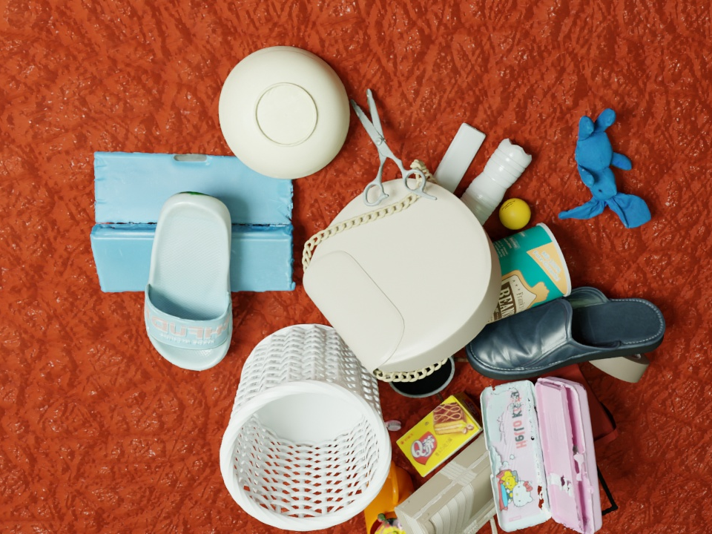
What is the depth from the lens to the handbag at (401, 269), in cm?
78.7
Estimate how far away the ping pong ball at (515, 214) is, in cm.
87.1
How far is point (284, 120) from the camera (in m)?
0.719
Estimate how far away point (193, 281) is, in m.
0.746
